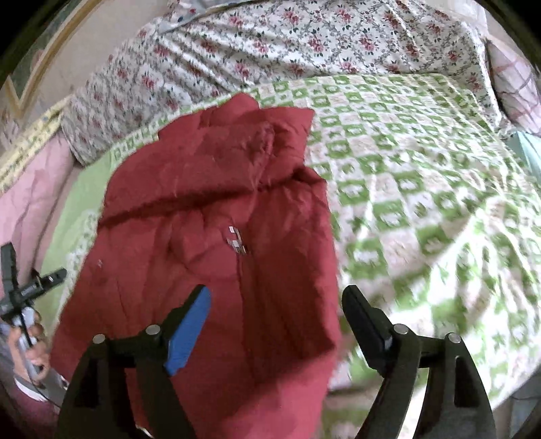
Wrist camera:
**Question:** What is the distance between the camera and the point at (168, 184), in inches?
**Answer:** It's 10.7 in away.

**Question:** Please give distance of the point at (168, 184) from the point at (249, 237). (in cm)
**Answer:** About 15.8 cm, straight-line.

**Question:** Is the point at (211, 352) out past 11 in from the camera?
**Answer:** no

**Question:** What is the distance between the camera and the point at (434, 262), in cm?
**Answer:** Somewhere near 14.2 cm.

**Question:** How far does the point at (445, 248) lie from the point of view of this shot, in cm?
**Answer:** Close to 14.8 cm.

